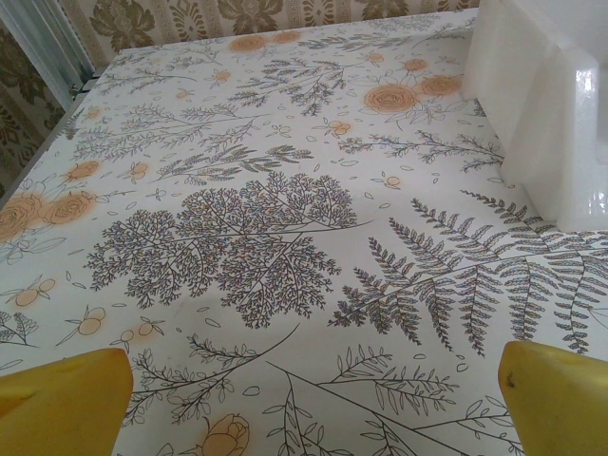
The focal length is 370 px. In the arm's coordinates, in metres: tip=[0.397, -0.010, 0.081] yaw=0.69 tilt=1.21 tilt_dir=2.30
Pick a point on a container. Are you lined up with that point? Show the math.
Container: at (551, 104)
Going straight down, the gripper lands at: (332, 434)
Gap right in the picture ≈ 0.106 m
Gap up in the picture ≈ 0.107 m
Picture right, in the arm's axes = (cos(yaw), sin(yaw)) = (cos(0.69), sin(0.69)) = (0.771, 0.637)
Picture up, in the arm's axes = (-sin(yaw), cos(yaw)) = (-0.637, 0.771)
Move = gap right * picture right + gap up * picture up = 0.106 * (0.771, 0.637) + 0.107 * (-0.637, 0.771) = (0.014, 0.150) m
New position = tip + move = (0.397, -0.010) + (0.014, 0.150) = (0.411, 0.140) m
Length of the move = sqrt(0.014^2 + 0.150^2) = 0.151 m
Lined up (within 0.02 m)? 0.151 >= 0.02, so no
